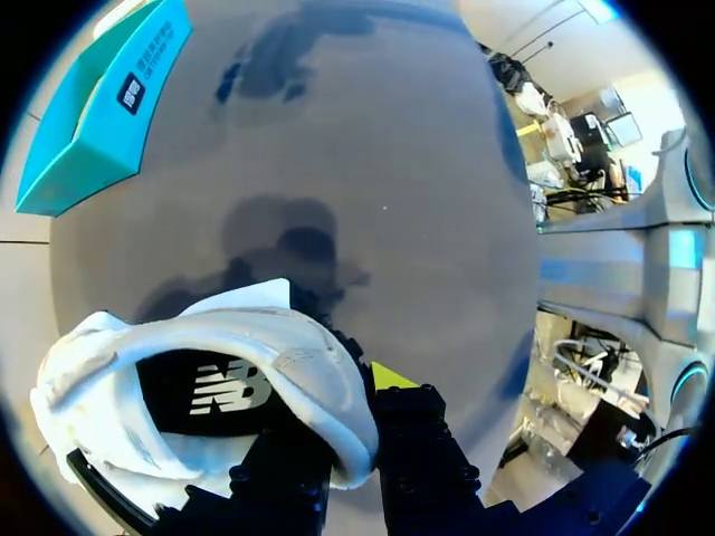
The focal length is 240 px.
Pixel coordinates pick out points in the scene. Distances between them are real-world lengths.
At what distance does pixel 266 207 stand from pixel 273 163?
0.179ft

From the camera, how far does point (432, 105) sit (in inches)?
11.12

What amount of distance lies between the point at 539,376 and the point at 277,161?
78.33 inches

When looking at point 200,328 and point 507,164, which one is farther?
point 507,164

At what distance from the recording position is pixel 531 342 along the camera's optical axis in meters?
0.351

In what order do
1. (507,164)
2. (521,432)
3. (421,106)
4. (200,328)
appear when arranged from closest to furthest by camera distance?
(200,328)
(421,106)
(507,164)
(521,432)

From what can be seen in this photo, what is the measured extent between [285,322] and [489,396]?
1.385 ft

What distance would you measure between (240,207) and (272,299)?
170 millimetres

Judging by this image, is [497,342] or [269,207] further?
[497,342]

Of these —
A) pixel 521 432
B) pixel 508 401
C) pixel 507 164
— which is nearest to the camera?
pixel 507 164

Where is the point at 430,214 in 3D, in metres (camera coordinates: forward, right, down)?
(0.289, 0.097, -0.076)

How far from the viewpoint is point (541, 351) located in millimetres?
1407

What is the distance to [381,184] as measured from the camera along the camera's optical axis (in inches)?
10.78

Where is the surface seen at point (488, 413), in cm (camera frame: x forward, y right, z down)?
(34.2, 25.6, 26.9)

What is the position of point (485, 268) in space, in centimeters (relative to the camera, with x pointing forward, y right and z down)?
(31.3, 19.2, -0.7)

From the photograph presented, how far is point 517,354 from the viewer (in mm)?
344

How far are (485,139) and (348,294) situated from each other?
337mm

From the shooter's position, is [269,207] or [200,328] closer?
[200,328]

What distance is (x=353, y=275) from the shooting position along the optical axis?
0.273m

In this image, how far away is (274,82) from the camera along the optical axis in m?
0.234

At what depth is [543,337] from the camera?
1.400 meters

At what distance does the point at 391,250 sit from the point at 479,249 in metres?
0.140

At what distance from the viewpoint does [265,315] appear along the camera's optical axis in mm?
89
